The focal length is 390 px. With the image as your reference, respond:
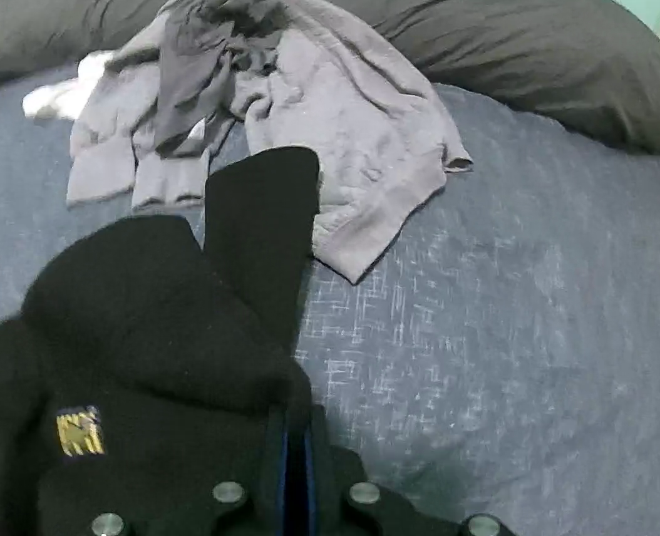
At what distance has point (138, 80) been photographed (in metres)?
0.403

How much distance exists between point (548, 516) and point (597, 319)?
20.4 centimetres

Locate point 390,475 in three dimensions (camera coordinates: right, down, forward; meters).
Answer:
(0.041, 0.131, 0.219)

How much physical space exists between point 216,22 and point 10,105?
0.391m

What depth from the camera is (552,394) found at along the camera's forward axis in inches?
10.53

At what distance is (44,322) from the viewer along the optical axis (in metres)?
0.173

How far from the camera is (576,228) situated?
1.293 feet

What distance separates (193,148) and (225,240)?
0.476 feet

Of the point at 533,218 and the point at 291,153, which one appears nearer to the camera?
the point at 291,153

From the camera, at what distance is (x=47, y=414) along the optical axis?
0.163 meters

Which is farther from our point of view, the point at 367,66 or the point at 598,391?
the point at 367,66

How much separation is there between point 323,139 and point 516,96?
1.216ft

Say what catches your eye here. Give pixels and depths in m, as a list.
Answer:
- blue bedspread (513, 340): 0.294 m

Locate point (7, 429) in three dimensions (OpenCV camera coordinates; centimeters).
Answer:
(-18.4, 8.7, 14.8)

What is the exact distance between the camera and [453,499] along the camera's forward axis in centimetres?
21.3

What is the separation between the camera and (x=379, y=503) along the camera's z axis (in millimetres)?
69

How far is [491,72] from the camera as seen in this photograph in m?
0.508

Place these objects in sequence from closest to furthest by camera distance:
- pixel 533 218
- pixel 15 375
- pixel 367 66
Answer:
pixel 15 375, pixel 533 218, pixel 367 66
